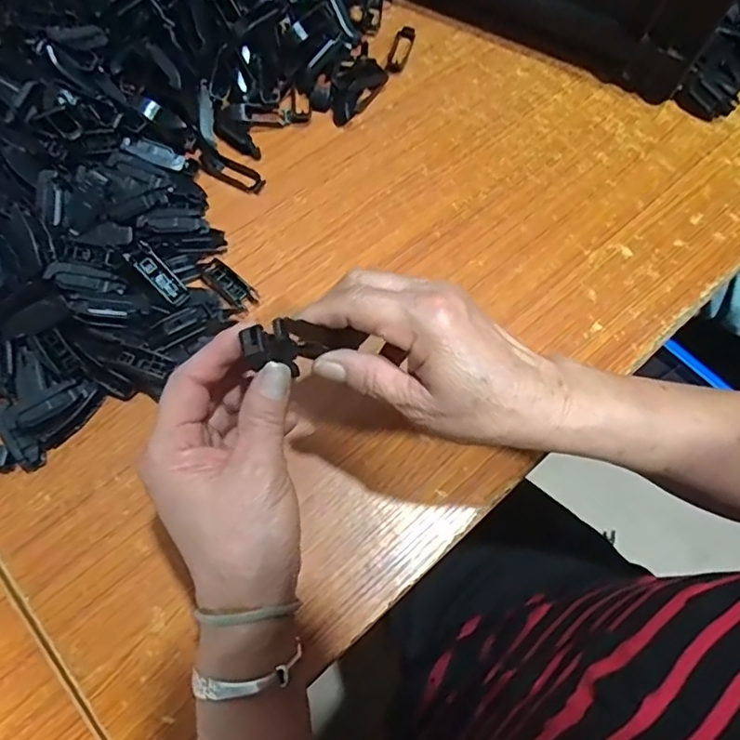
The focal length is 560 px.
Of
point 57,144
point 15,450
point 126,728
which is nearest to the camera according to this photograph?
point 126,728

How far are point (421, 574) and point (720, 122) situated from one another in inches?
18.76

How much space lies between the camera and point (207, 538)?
0.828 feet

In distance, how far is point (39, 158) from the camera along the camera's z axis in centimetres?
41.6

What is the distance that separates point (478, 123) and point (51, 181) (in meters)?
0.35

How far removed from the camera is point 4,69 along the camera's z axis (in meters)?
0.46

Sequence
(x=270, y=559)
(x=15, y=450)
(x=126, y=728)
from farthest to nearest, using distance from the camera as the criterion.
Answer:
(x=15, y=450), (x=126, y=728), (x=270, y=559)

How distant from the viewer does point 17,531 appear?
36.0 cm

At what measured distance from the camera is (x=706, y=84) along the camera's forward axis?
495mm

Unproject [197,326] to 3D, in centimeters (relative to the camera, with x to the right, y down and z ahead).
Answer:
(-11.9, -3.0, 39.0)

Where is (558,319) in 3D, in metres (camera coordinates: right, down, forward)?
(0.146, -0.039, 0.436)

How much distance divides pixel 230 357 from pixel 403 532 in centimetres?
17.2

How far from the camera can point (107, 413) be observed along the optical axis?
39.1cm

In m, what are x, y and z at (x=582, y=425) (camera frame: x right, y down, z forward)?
(0.105, 0.027, 0.278)

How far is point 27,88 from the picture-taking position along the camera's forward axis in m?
0.45

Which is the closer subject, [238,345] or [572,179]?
[238,345]

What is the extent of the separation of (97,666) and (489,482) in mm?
269

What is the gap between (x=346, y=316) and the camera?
278 millimetres

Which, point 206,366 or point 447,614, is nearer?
point 206,366

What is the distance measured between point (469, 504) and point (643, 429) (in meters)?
0.13

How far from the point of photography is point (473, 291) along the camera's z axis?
0.45m

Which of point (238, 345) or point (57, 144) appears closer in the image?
point (238, 345)

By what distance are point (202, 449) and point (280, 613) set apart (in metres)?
0.08
